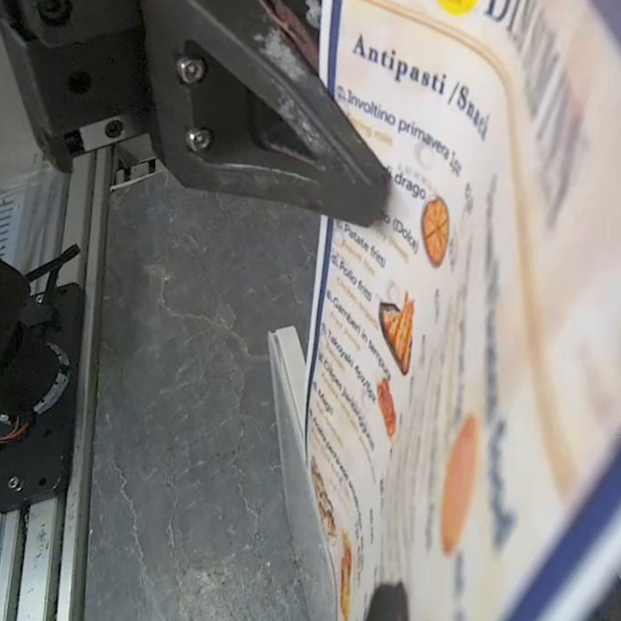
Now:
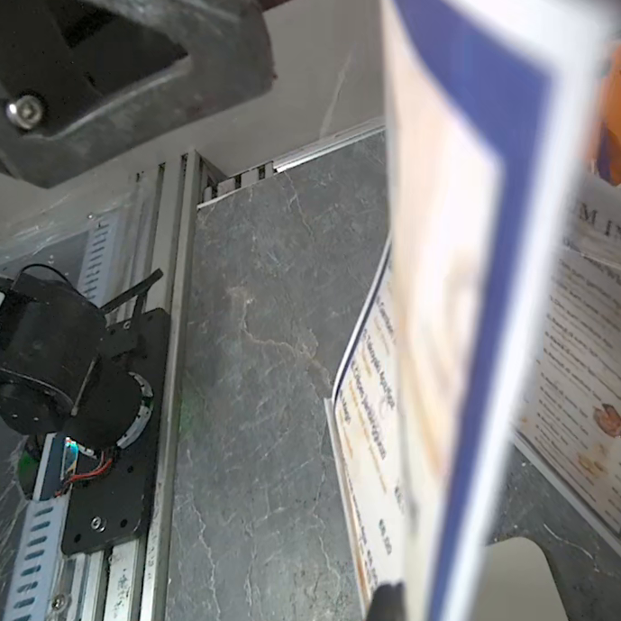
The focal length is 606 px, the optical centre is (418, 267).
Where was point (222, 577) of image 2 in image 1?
[144, 524]
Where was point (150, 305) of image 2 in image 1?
[64, 280]
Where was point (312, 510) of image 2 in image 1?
[231, 462]
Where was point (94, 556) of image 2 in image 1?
[10, 515]
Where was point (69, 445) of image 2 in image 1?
out of view
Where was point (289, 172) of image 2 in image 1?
hidden
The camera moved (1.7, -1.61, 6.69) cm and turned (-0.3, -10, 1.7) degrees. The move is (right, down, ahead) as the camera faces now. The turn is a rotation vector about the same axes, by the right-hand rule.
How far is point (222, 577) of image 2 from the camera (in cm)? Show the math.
Same point in image 1: (144, 524)
Lens distortion: small, but non-square pixels can throw off triangulation
Depth by eye ≈ 41.6 cm
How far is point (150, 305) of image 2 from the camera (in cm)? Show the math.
Same point in image 1: (64, 280)
Lens distortion: small
Corrected for the turn = (64, 280) rotated by (0.3, 10, -1.7) degrees = (194, 284)
Parallax in x = 194 - 150 = 44 px
Pixels from centre = 194 - 418 = -224 px
Depth = (focal length · move right - pixels from centre · move ahead) / parallax = (606 · 1.7 - (-224) · 6.69) / 44 = (1030.2 - (-1498.56)) / 44 = 2528.76 / 44 = 57.5 cm
